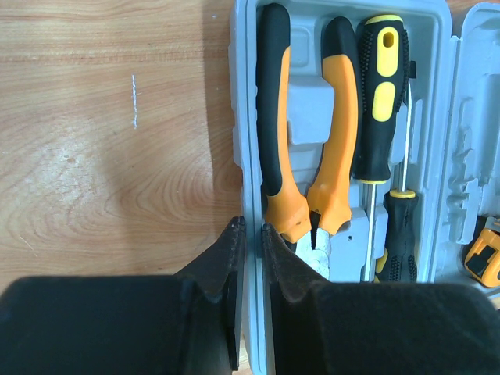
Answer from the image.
Trimming a strip off just one side edge, which side, left or right, would you crop to cut out the black-and-yellow screwdriver at (384, 50) but keep the pliers at (295, 215)? right
If the black-and-yellow screwdriver at (384, 50) were spun around to face directly toward the pliers at (295, 215), which side of the picture would it be facing, left or right? left
Which way should the camera turn, left or right, for the tool case at (458, 154) to leave the frame before whatever is at the centre of the current view does? left
After a quarter turn clockwise of the image, which of the black-and-yellow screwdriver at (384, 50) or the pliers at (295, 215) lies closer to the right edge? the black-and-yellow screwdriver
